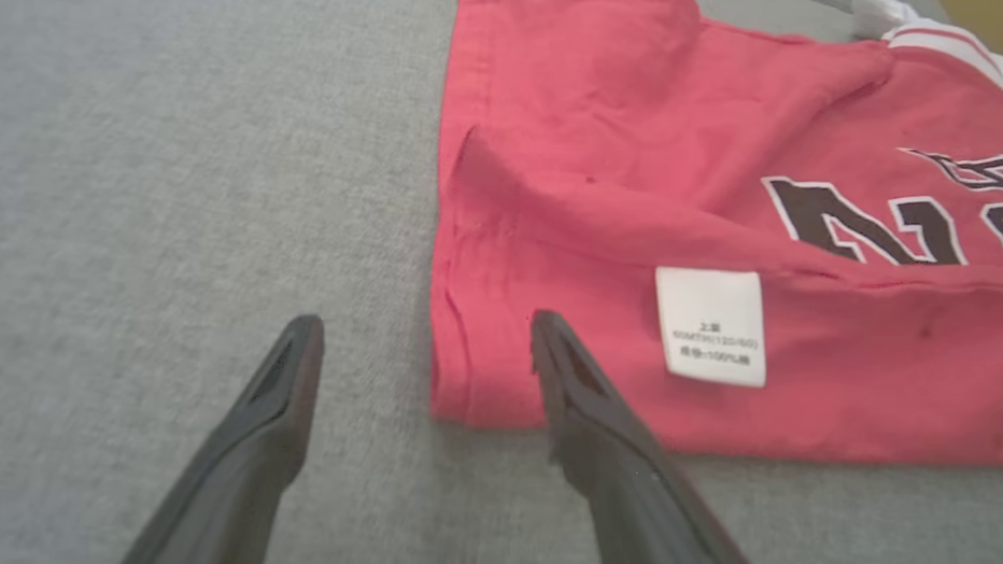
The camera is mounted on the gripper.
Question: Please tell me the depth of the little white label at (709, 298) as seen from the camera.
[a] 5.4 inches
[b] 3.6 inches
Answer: [a]

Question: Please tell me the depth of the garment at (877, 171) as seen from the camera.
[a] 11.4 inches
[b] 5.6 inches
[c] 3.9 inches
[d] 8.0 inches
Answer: [d]

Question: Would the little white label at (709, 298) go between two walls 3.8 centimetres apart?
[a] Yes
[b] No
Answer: [a]

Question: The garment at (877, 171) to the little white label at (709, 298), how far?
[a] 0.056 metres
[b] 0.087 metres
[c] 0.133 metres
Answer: [c]

